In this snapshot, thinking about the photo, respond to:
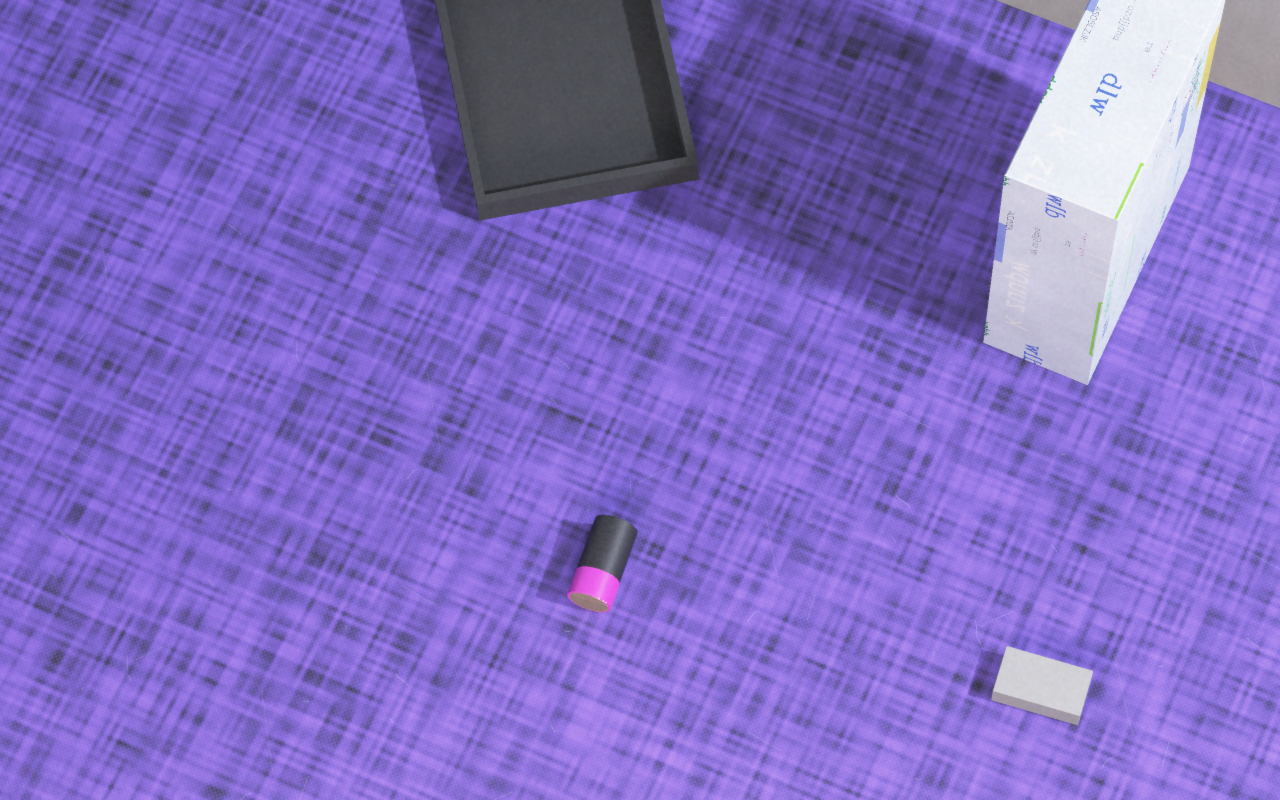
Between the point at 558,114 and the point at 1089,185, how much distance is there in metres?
0.398

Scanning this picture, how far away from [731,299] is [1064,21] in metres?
0.425

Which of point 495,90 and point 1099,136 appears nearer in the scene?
point 1099,136

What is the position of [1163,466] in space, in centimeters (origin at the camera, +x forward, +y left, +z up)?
(233.3, -30.3, -3.8)

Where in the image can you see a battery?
(602, 563)

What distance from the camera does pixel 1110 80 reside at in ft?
7.193

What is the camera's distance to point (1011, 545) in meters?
2.315

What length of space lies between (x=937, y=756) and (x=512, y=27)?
529mm

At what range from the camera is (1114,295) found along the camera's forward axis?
2.296 meters

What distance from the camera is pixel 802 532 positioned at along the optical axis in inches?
91.39

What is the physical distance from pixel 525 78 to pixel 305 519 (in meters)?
0.312

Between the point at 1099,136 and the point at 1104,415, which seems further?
the point at 1104,415

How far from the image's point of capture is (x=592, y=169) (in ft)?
7.930

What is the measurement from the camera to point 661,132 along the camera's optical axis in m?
2.426

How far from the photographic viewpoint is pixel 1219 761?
7.411 ft

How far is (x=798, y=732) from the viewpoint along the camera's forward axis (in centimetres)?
227.2

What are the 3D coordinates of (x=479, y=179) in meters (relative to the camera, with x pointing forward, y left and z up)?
(2.395, 0.095, 0.131)
